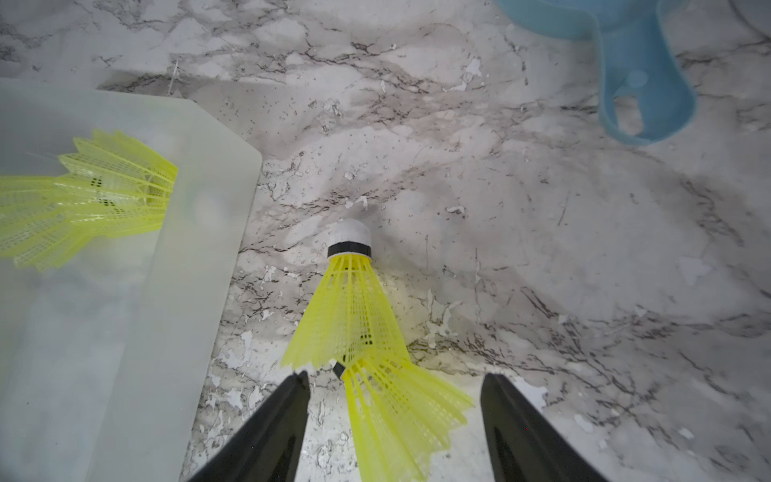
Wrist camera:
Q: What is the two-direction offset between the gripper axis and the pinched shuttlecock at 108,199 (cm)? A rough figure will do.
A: 17 cm to the left, then 4 cm up.
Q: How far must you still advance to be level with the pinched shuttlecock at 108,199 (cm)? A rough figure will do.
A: 9 cm.
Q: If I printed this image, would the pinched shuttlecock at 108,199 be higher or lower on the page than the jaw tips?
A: Higher.
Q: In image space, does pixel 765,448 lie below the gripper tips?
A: Yes.
